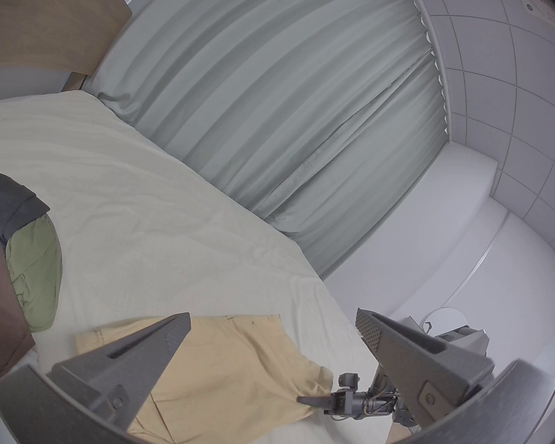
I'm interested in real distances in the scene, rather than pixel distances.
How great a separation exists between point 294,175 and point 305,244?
2.512 feet

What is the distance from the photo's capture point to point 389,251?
1.917 m

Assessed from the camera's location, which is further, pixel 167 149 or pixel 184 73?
pixel 167 149

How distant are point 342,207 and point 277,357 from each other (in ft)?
5.014

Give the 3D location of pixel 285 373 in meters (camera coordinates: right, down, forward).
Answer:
(0.020, 0.324, 0.309)

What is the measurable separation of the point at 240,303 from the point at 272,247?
1.996 ft

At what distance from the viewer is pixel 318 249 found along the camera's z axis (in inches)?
73.97

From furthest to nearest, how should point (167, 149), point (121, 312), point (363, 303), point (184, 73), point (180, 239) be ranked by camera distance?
point (363, 303)
point (167, 149)
point (184, 73)
point (180, 239)
point (121, 312)

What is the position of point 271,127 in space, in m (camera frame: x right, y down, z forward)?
(-0.037, -0.603, 1.054)

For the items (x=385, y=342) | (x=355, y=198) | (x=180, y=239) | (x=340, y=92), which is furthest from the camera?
(x=355, y=198)

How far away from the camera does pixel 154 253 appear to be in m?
0.334

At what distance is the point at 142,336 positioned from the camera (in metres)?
0.051

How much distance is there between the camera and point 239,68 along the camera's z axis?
77.4 centimetres

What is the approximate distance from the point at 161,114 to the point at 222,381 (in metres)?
1.164

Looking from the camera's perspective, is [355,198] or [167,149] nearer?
[167,149]

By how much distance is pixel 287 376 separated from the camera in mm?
307

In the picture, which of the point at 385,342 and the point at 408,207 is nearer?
the point at 385,342

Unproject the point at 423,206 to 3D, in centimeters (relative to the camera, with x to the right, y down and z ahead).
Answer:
(179.6, -19.3, 183.3)

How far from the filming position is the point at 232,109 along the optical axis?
92.0 centimetres

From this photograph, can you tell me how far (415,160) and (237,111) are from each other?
1994 mm

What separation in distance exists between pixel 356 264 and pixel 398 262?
50.9 cm

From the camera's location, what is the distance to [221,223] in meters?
0.757

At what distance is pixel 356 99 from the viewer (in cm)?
113.7
